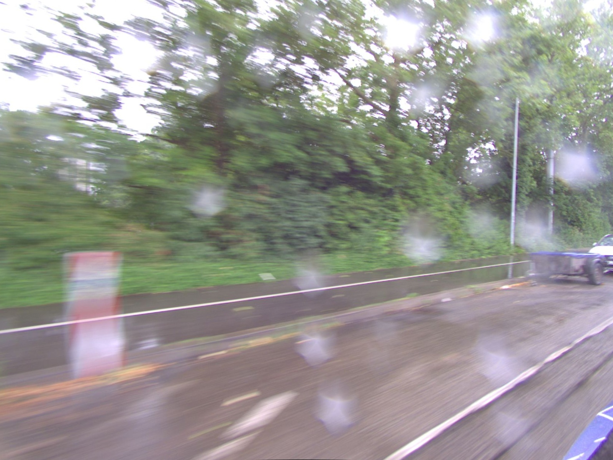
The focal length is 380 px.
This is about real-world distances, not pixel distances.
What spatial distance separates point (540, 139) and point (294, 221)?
22961 mm

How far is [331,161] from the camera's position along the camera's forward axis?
10.9m

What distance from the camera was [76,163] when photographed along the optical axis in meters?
7.12

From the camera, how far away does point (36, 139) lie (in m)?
7.38

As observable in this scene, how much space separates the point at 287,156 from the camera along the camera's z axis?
10.1 metres

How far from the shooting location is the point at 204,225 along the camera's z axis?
9504mm

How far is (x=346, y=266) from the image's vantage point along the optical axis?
10.8 metres

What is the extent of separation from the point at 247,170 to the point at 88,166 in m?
3.50

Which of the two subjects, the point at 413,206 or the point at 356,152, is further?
the point at 413,206

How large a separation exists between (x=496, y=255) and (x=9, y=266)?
17.3m

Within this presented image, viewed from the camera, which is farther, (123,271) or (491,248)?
(491,248)

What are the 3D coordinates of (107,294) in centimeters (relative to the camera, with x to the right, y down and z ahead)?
(-352, 110, 671)

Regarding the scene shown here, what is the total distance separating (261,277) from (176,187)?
2.79 metres

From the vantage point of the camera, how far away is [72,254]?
673 cm

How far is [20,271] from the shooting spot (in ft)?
23.8

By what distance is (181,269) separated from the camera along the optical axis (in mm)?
7860

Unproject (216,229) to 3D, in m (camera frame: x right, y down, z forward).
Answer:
(-2.12, -0.02, 8.95)

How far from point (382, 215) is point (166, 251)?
7775mm

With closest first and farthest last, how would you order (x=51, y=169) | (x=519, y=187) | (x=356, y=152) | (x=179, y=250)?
(x=51, y=169) < (x=179, y=250) < (x=356, y=152) < (x=519, y=187)

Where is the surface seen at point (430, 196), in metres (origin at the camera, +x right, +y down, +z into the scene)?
(4.64, -1.20, 14.22)

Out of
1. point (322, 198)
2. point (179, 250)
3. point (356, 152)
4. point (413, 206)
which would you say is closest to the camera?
point (179, 250)

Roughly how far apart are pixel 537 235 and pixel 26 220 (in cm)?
2366

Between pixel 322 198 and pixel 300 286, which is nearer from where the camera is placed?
pixel 300 286
